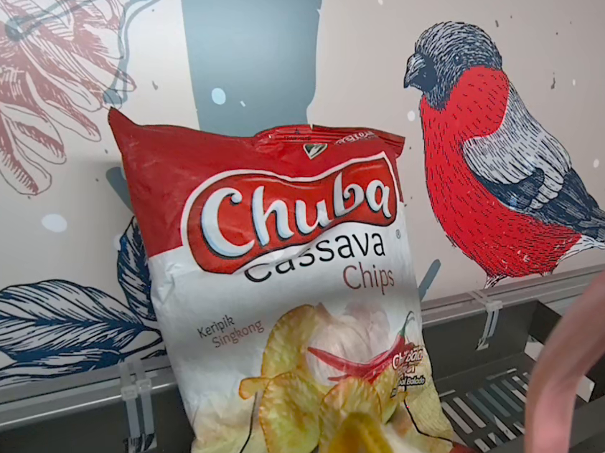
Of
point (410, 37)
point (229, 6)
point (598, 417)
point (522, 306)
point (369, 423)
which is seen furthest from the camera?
point (410, 37)

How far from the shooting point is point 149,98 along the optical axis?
14.33 inches

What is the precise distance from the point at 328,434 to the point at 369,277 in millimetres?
84

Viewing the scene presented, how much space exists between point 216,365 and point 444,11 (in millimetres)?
356

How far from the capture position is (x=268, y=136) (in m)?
0.34

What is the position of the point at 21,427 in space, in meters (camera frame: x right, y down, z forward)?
(-0.138, 0.098, 0.273)

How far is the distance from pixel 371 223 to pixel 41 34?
0.22 metres

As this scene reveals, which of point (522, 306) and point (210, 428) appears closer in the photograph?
point (210, 428)

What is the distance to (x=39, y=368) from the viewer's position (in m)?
0.34

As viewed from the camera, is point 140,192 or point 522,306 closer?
point 140,192

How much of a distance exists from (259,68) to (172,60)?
2.31 inches

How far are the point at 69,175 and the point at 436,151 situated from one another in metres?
0.29

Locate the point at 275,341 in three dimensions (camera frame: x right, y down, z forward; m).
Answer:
(-0.013, 0.058, 0.260)

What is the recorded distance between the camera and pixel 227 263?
0.910ft

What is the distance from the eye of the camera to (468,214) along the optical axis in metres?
0.47

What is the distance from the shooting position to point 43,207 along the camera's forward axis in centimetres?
34.2

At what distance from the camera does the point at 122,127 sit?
296 mm

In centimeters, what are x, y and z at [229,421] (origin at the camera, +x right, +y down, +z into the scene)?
(-3.8, 9.9, 26.6)

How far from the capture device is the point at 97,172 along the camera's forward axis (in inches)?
13.88

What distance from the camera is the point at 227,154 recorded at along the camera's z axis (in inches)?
11.97

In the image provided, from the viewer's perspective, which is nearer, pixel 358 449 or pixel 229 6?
pixel 358 449

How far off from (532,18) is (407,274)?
33.7cm

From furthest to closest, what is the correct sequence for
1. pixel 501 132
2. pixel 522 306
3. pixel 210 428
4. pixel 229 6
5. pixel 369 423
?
pixel 501 132 → pixel 522 306 → pixel 229 6 → pixel 210 428 → pixel 369 423
